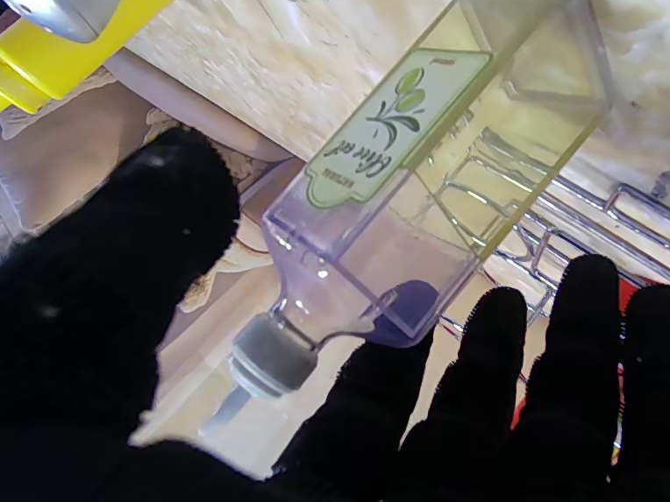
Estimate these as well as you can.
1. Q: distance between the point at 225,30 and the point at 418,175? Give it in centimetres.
About 29.8 centimetres.
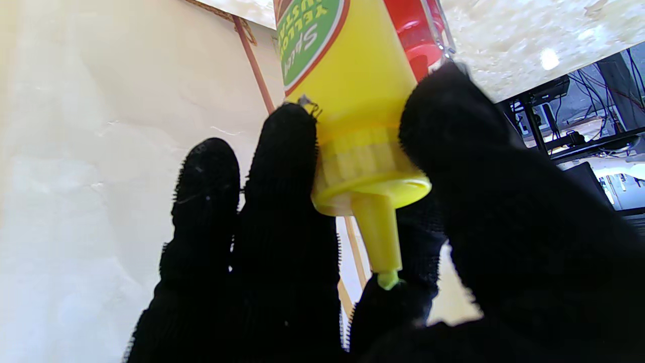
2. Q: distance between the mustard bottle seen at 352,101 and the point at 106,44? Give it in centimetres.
About 21.8 centimetres.
